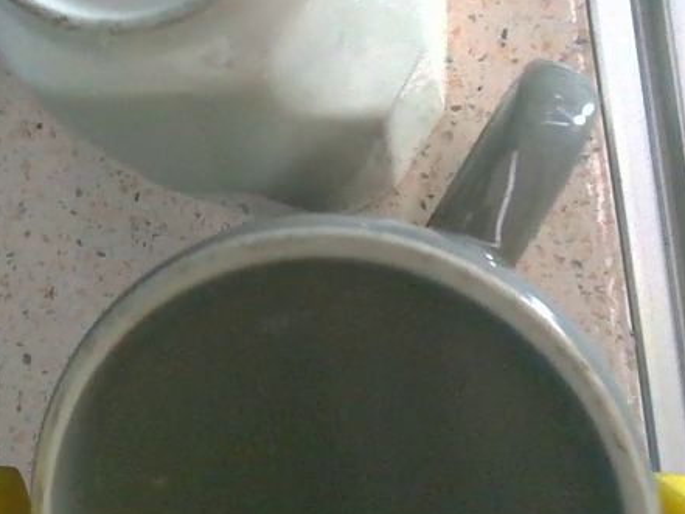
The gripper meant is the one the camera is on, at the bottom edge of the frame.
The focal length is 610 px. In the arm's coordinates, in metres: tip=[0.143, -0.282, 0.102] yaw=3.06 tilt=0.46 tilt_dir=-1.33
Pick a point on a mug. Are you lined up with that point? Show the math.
Mug: at (333, 438)
Spot straight below the gripper: (325, 505)
Gap right in the picture ≈ 0.005 m
Gap up in the picture ≈ 0.015 m
Picture right, in the arm's axes = (cos(yaw), sin(yaw)) = (cos(3.06), sin(3.06)) = (-0.997, 0.082)
Picture up, in the arm's axes = (-sin(yaw), cos(yaw)) = (-0.082, -0.997)
Move = gap right × picture right + gap up × picture up = 0.005 × (-0.997, 0.082) + 0.015 × (-0.082, -0.997) = (-0.006, -0.015) m
Goal = tip + move = (0.143, -0.282) + (-0.006, -0.015) = (0.137, -0.297) m
Distance to move = √((-0.006)² + (-0.015)²) = 0.016 m
Lined up (within 0.02 m)? 0.016 < 0.02, so yes
